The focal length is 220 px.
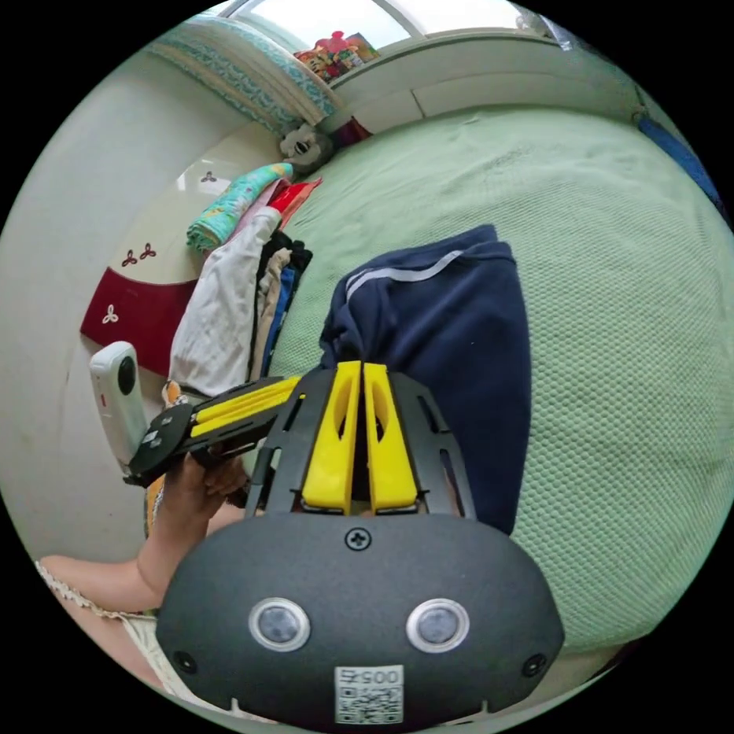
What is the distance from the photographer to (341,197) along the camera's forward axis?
0.524 metres

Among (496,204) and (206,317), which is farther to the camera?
(206,317)

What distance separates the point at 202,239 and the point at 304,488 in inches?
38.93

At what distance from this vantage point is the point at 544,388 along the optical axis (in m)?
0.145

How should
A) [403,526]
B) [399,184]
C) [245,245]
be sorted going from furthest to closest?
[399,184]
[245,245]
[403,526]

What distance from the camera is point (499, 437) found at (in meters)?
0.146

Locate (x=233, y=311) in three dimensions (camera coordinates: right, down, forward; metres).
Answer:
(-0.213, -0.089, 0.308)

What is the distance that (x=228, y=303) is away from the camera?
1.019 feet

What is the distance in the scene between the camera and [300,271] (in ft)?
1.352

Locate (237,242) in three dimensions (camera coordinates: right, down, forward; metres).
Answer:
(-0.241, -0.233, 0.332)

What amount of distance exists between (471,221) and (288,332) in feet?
1.112

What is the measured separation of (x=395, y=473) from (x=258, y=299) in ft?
1.253

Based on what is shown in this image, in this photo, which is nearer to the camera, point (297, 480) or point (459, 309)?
point (297, 480)

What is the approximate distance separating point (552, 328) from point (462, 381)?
99mm

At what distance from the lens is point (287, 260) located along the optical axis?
1.219 ft

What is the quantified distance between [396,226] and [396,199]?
0.359 feet

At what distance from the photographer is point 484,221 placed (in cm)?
23.4

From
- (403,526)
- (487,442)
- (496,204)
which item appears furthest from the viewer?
(496,204)

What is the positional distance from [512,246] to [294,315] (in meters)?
0.353

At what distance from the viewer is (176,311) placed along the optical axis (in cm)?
71.7

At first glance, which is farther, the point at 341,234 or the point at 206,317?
the point at 341,234

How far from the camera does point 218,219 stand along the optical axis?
583 mm

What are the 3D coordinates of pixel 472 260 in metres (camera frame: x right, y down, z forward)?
(0.112, -0.114, 0.205)
